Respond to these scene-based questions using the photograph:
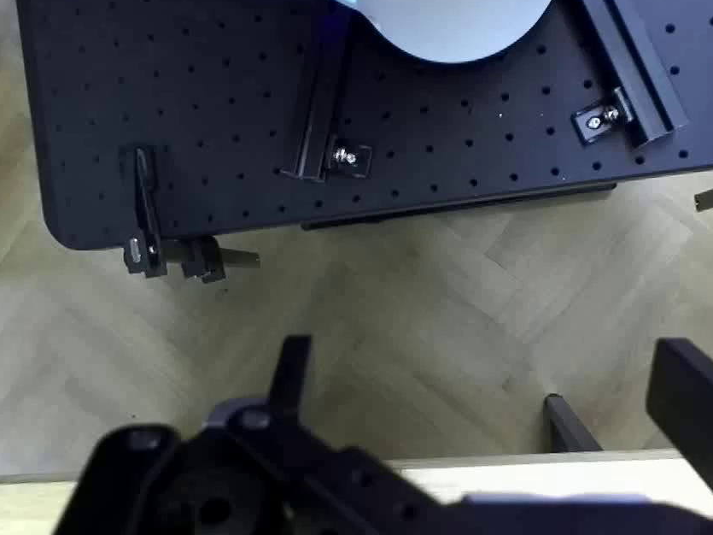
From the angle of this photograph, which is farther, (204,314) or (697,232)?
(204,314)

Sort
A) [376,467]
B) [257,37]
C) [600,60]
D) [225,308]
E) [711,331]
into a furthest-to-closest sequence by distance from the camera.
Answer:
[225,308]
[711,331]
[257,37]
[600,60]
[376,467]

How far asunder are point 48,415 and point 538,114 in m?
1.29

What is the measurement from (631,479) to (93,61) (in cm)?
57.6

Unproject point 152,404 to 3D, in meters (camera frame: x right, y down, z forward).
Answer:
(-0.434, 0.292, 1.334)

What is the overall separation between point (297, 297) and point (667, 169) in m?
0.91

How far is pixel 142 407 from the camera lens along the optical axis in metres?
1.34

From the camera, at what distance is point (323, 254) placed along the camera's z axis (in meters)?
1.27

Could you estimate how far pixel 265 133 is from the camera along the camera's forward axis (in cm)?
50.3

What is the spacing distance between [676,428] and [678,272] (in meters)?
1.15

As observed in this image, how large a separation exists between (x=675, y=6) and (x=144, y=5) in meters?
0.41

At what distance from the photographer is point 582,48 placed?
0.45m

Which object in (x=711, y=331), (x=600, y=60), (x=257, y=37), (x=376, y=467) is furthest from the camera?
(x=711, y=331)

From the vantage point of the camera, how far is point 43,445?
1.38 meters

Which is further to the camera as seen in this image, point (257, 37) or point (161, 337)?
point (161, 337)

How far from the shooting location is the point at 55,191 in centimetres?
54.0

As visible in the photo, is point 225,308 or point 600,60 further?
point 225,308

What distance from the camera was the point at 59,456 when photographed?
1371 millimetres

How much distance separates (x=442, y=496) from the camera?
0.55 meters

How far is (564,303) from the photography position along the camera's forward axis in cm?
119.5

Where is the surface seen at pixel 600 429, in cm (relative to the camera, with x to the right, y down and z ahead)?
(46.7, 31.0, 118.0)

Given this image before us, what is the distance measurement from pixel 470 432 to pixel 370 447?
205mm

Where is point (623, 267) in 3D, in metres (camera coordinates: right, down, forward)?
(0.508, 0.001, 1.180)
